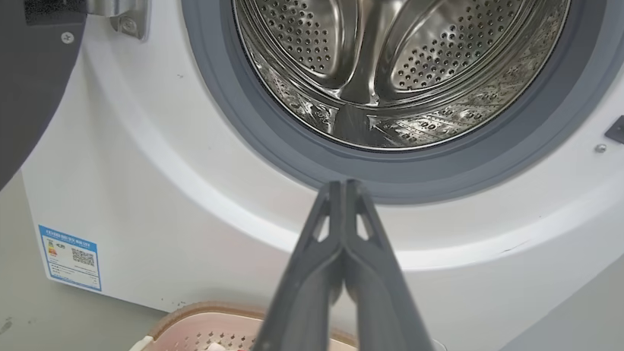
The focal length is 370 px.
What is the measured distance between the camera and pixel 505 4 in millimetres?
604

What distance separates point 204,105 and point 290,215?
0.14 metres

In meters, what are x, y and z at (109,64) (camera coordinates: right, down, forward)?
(-0.171, -0.094, 0.330)

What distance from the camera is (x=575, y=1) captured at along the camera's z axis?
0.28 m

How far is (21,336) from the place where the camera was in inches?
19.51

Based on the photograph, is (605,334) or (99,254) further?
(605,334)

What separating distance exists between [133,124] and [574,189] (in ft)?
1.38

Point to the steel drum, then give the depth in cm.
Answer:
[400, 21], 64.5 cm

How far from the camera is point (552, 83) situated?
310 mm

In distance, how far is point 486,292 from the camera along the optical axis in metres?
0.42

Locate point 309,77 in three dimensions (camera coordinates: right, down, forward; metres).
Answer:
(-0.004, -0.191, 0.732)

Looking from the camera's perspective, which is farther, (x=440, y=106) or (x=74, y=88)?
(x=440, y=106)

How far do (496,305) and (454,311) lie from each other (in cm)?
5.1

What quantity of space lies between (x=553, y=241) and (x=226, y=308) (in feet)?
1.18

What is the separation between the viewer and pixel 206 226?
41.2 centimetres

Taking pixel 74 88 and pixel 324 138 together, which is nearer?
pixel 74 88

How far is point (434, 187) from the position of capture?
0.36 meters

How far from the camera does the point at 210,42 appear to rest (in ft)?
1.02
